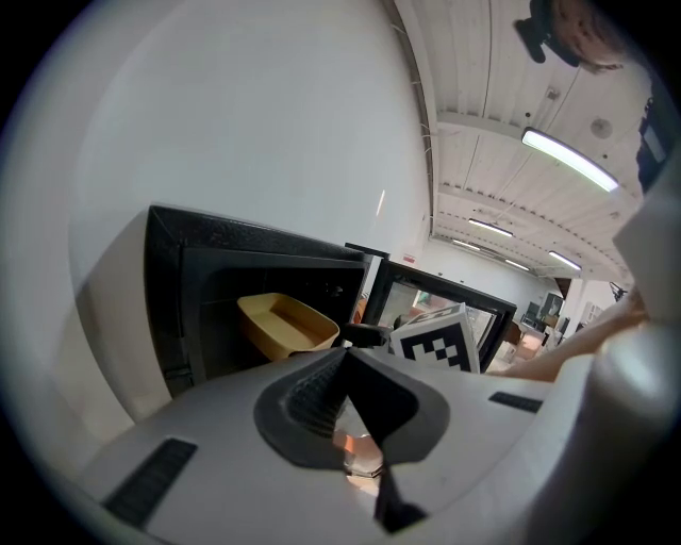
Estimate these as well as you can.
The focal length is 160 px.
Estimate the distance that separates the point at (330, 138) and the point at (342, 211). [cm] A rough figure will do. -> 36 cm
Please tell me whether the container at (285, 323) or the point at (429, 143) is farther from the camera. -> the point at (429, 143)
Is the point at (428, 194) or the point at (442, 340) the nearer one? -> the point at (442, 340)
